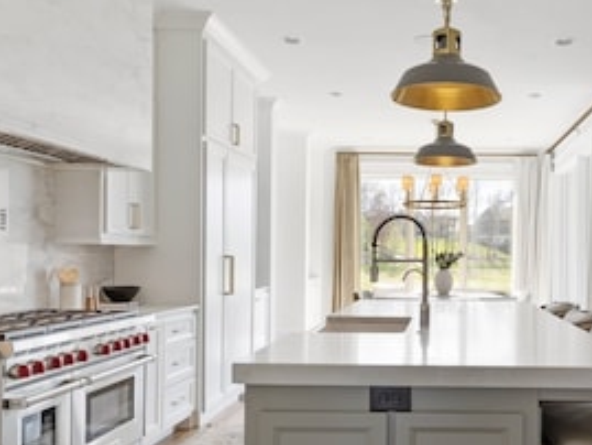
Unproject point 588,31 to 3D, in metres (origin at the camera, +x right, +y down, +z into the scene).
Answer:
(2.02, -1.32, 4.52)

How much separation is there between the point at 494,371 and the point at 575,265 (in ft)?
20.6

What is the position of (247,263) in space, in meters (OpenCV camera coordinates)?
(-0.35, 0.33, 5.69)

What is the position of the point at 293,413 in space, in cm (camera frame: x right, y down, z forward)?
(0, 54, 198)

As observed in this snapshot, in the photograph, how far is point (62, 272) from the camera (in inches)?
166

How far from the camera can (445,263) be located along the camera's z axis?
5090 mm

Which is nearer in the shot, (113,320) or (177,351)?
(113,320)

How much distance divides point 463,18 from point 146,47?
6.40 ft

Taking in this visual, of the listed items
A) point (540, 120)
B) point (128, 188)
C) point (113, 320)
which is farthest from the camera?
point (540, 120)

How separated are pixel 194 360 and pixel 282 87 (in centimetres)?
282

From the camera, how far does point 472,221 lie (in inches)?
382

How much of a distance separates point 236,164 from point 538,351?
145 inches

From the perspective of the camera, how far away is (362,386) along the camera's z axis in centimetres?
193

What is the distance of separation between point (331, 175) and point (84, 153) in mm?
6364

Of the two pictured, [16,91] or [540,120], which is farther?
[540,120]

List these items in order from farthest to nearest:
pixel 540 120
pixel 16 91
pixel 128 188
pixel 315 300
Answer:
pixel 315 300 > pixel 540 120 > pixel 128 188 > pixel 16 91

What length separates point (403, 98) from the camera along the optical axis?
2602 mm

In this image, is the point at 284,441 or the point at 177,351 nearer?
the point at 284,441

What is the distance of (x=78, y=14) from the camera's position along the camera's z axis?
3.56 metres

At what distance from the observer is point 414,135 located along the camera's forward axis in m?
8.91

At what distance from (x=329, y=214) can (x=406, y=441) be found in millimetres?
7941

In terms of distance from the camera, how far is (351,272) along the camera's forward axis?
9652mm

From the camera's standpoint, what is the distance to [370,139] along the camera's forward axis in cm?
928
